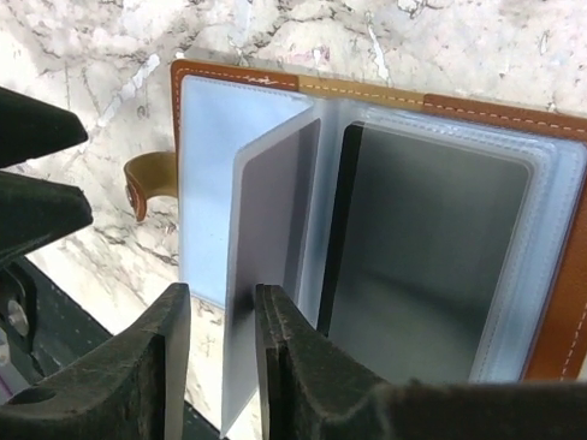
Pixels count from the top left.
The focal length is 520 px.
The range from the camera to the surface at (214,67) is 0.199 m.
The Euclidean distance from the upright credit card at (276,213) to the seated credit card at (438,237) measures 0.048 m.
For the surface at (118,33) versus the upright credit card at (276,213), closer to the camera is the upright credit card at (276,213).
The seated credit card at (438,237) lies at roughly 0.157 m from the camera.
